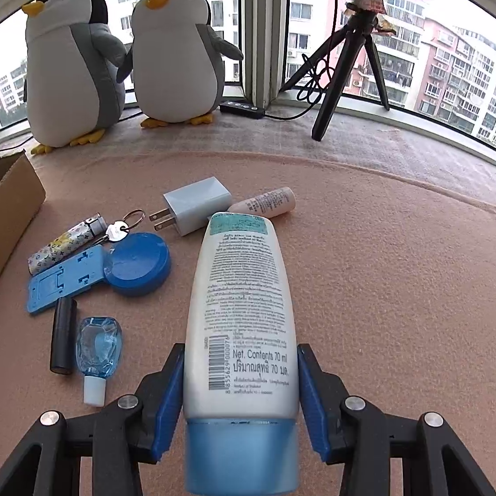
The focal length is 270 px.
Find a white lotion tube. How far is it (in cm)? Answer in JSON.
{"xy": [242, 291], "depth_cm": 11.3}
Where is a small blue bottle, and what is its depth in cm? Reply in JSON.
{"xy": [98, 349], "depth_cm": 14.5}
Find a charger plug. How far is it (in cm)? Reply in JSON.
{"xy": [195, 205], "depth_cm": 19.7}
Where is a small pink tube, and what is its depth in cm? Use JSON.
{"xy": [266, 203], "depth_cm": 20.3}
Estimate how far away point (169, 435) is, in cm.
7.5
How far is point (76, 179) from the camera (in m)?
0.27
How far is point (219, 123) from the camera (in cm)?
33.1
